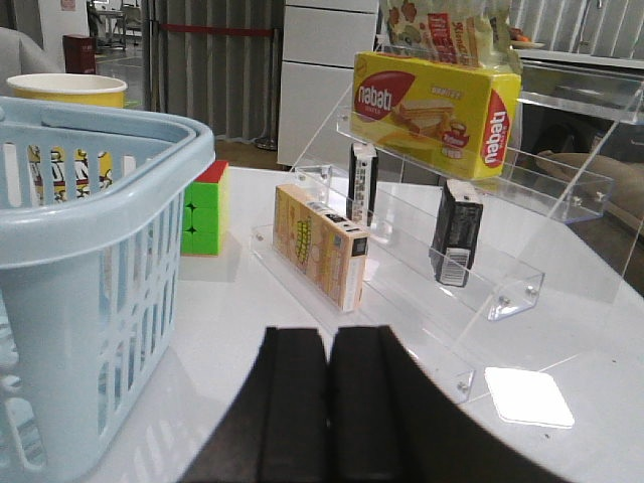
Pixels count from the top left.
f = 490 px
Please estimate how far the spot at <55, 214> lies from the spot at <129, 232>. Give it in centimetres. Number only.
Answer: 3.4
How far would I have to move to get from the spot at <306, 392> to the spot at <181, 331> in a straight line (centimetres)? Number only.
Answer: 37.9
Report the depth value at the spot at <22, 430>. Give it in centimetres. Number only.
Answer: 26.7
